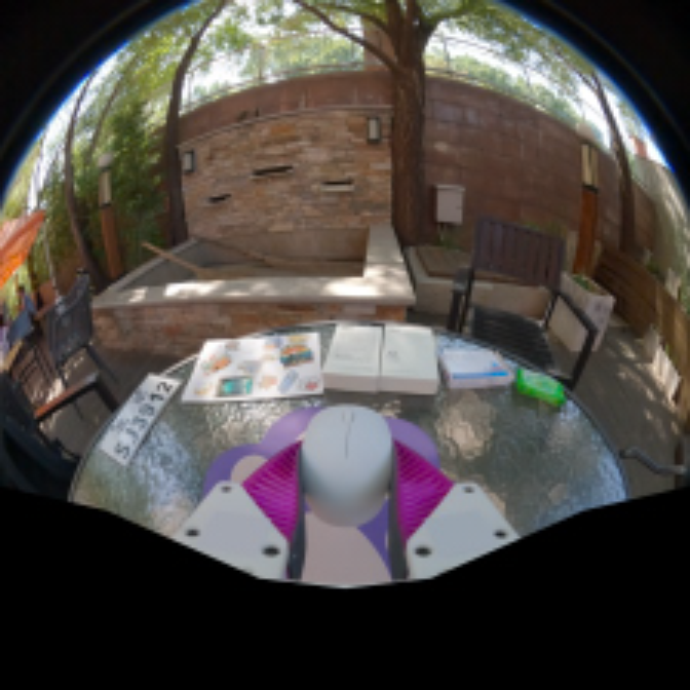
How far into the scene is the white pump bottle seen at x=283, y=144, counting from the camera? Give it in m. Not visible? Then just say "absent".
absent
